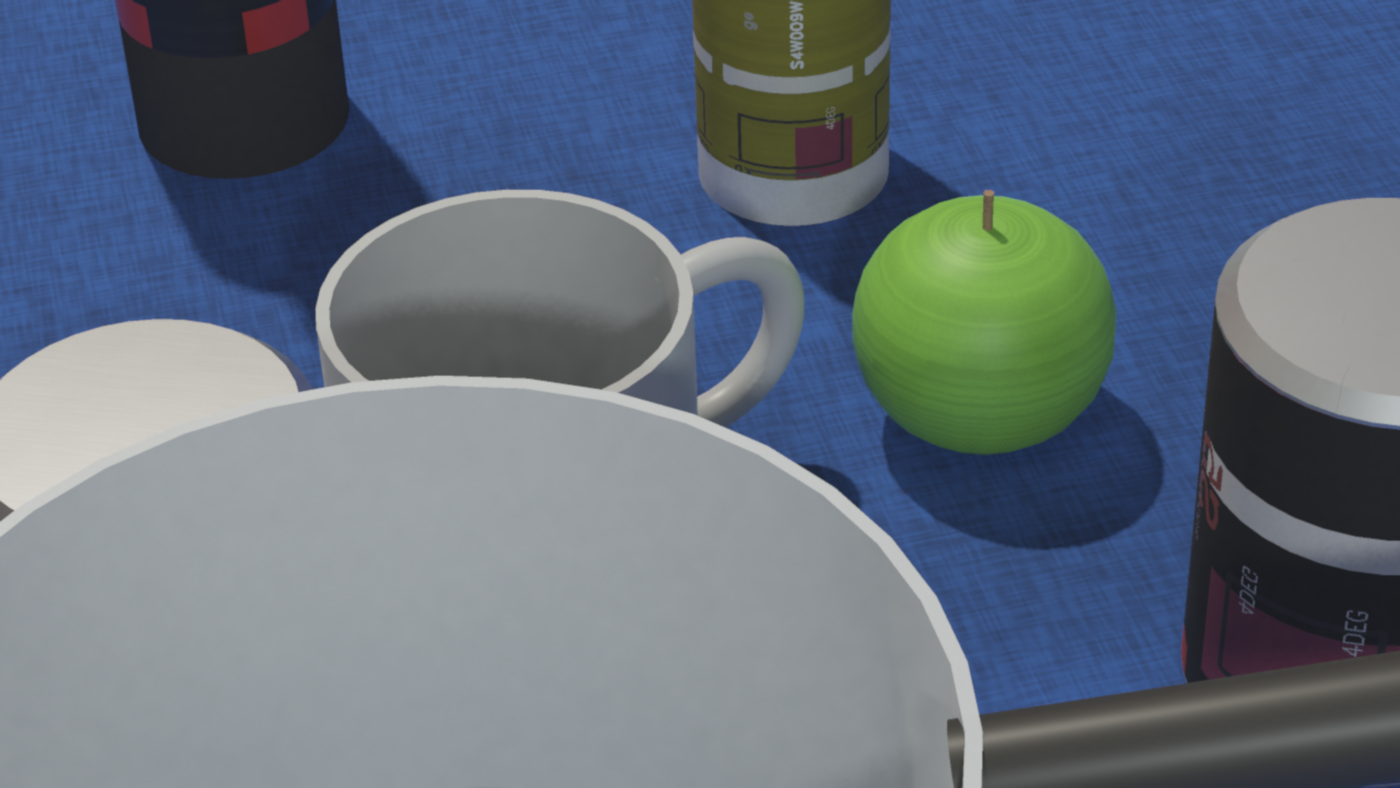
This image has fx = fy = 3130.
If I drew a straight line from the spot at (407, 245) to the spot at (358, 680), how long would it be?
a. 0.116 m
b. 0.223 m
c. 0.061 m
a.
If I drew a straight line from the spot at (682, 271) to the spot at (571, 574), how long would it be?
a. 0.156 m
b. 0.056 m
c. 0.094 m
c.
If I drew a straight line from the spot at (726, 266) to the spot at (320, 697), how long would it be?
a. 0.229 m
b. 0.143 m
b.
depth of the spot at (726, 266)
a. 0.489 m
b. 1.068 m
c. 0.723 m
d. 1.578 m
c.
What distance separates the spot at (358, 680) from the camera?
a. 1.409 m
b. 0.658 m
b.
